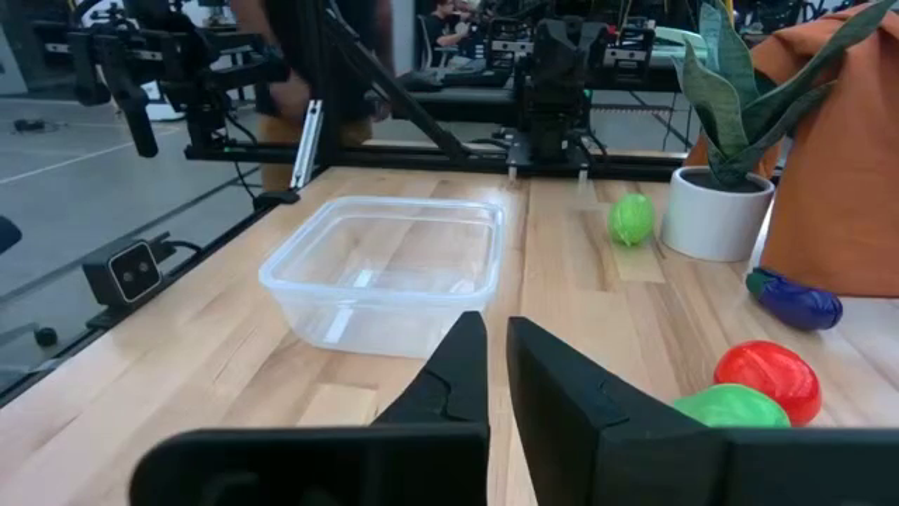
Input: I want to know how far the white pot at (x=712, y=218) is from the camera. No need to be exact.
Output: Roughly 0.46 m.
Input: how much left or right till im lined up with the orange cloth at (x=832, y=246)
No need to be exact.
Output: Right: 0.31 m.
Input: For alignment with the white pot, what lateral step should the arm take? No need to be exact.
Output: Right: 0.26 m.
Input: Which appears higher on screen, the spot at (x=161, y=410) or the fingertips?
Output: The fingertips.
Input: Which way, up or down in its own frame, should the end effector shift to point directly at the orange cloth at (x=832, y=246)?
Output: Down.
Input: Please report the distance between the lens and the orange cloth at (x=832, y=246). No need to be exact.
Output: Roughly 0.37 m.
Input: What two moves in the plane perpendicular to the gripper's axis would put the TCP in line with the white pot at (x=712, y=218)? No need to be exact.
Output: Right: 0.26 m, down: 0.07 m.
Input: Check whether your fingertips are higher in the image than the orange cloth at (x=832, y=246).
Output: No.
